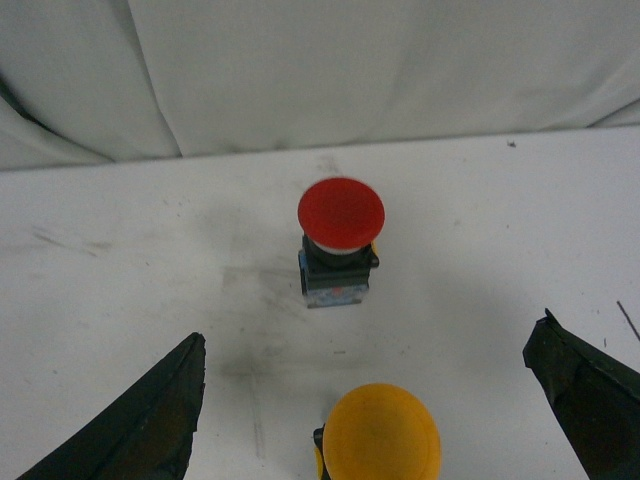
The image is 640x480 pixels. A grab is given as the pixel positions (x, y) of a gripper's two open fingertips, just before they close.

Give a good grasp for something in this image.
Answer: [[278, 235], [397, 253]]

